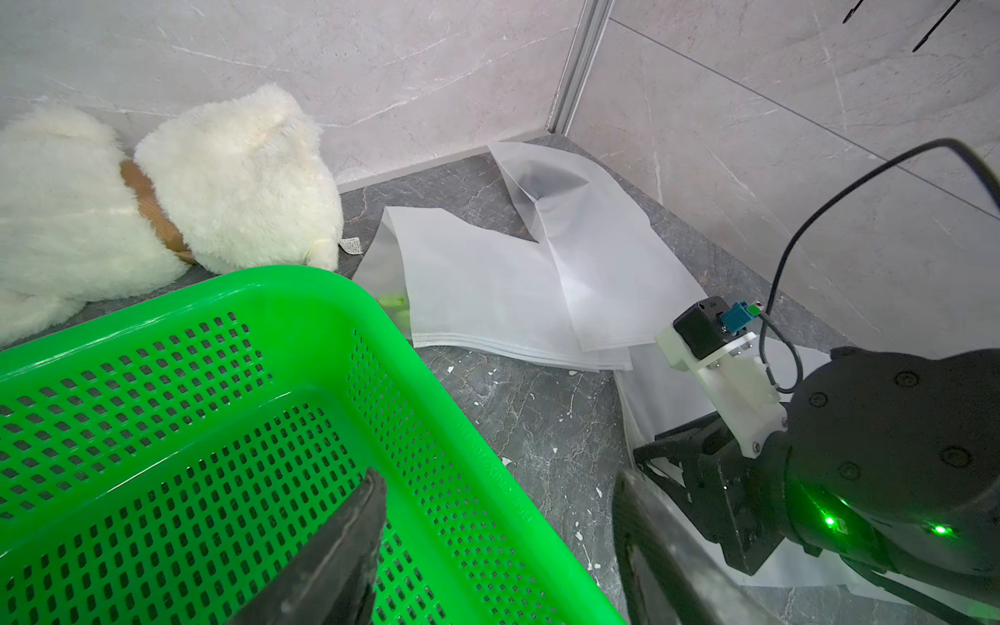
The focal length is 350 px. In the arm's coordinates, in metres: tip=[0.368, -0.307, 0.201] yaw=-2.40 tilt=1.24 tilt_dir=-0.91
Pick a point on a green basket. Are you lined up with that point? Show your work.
Green basket: at (199, 420)
Where the gripper would land if lowered vertically: (440, 587)
Offset right in the picture ~ -0.173 m
Offset up in the picture ~ 0.079 m
Picture right, in the arm's axes = (cos(yaw), sin(yaw)) = (cos(-2.40), sin(-2.40)) = (-0.737, -0.675)
Picture up, in the arm's axes = (-sin(yaw), cos(yaw)) = (0.675, -0.737)
Move = offset right * picture right + offset up * picture up = -0.173 * (-0.737, -0.675) + 0.079 * (0.675, -0.737) = (0.181, 0.059) m
Goal = tip + move = (0.368, -0.307) + (0.181, 0.059) = (0.549, -0.248) m
Length of the move = sqrt(0.181**2 + 0.059**2) = 0.190 m
Lined up (within 0.02 m)? 0.190 >= 0.02, so no
